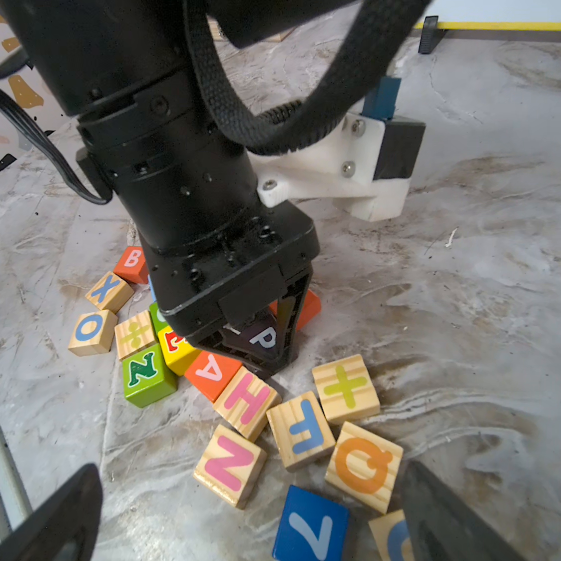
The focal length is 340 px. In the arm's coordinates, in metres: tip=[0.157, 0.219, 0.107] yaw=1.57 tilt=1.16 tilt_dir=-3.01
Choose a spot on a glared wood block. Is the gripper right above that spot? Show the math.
Glared wood block: pixel (344, 383)
Going straight down, the gripper lands at: (303, 519)
Offset right in the picture ≈ 0.028 m
Offset up in the picture ≈ 0.059 m
Picture right, in the arm's axes = (cos(yaw), sin(yaw)) = (cos(1.57), sin(1.57)) = (0.001, 1.000)
Picture up, in the arm's axes = (-sin(yaw), cos(yaw)) = (-1.000, 0.001)
Move = offset right · picture right + offset up · picture up = 0.028 · (0.001, 1.000) + 0.059 · (-1.000, 0.001) = (-0.059, 0.028) m
New position = tip + move = (0.157, 0.219) + (-0.059, 0.028) = (0.098, 0.247) m
Distance to move = √((-0.059)² + 0.028²) = 0.065 m
Lined up (within 0.02 m)? 0.065 ≥ 0.02, so no
